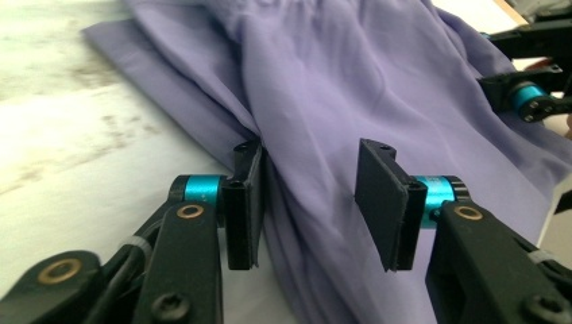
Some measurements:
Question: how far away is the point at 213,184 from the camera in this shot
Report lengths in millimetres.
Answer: 76 millimetres

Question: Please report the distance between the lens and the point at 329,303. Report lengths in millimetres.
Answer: 85 millimetres

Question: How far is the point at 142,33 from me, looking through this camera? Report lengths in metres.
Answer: 0.118 metres

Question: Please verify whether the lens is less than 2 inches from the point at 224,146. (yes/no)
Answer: no

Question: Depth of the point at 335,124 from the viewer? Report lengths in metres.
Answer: 0.109 metres

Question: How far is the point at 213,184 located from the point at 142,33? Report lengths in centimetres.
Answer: 8.2 centimetres

